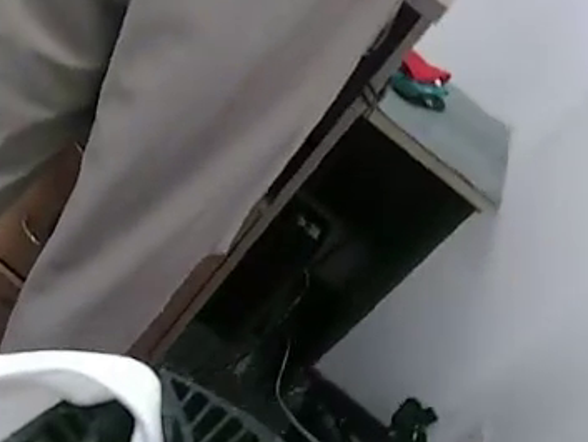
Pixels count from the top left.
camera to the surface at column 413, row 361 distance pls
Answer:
The z-distance from the camera to the surface at column 413, row 361 is 1.44 metres.
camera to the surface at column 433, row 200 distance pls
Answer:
The z-distance from the camera to the surface at column 433, row 200 is 1.31 metres.
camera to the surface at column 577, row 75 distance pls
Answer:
The z-distance from the camera to the surface at column 577, row 75 is 1.33 metres.
